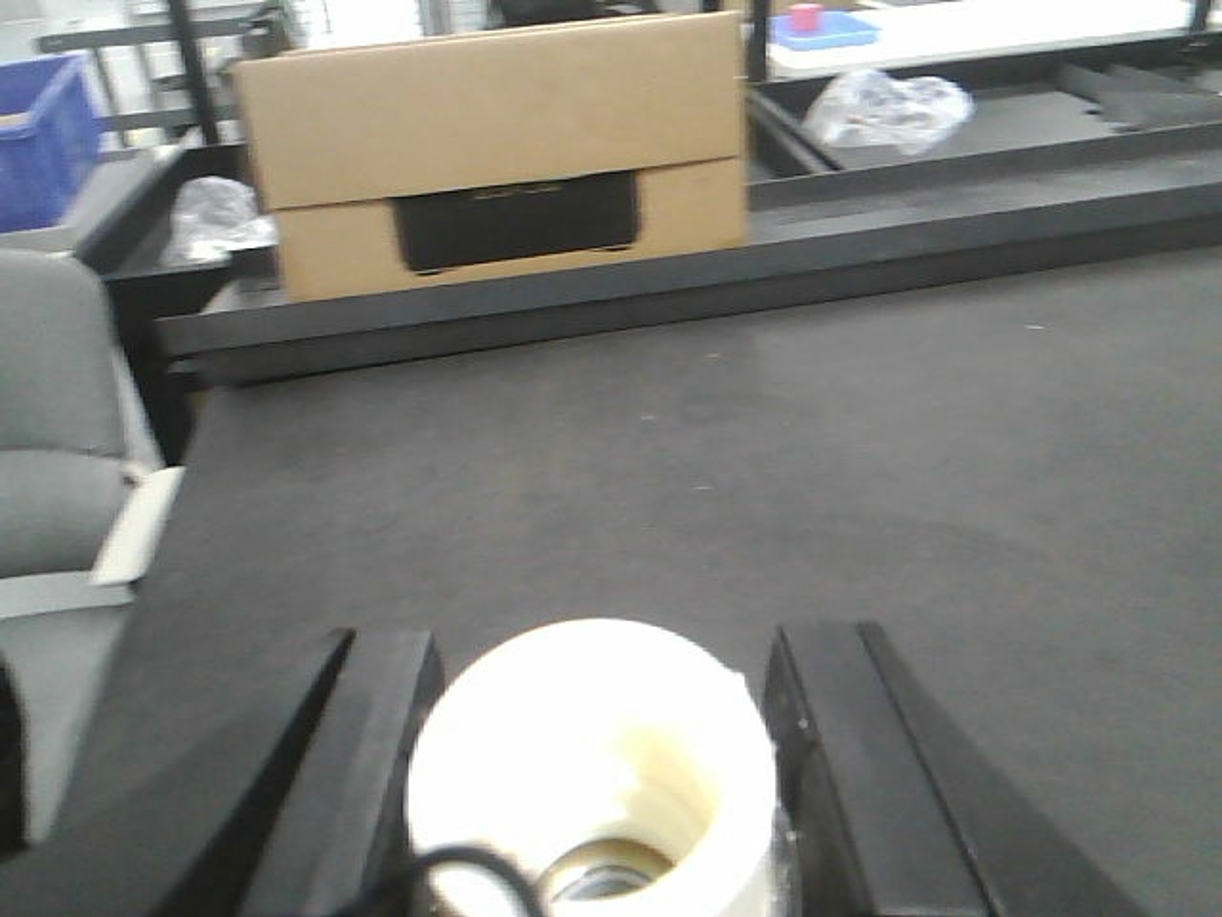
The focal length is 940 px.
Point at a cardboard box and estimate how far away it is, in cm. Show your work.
Location: (548, 148)
Edge pixels: (258, 181), (743, 125)
Size in pixels = sqrt((743 - 258)**2 + (181 - 125)**2) = 488 px
Real size ~ 46.1 cm
Depth = focal length * real size / size in pixels = 940 * 46.1 / 488 = 88.8 cm
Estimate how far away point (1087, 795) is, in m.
0.503
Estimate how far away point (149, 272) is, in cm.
125.8
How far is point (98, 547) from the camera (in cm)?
115.7
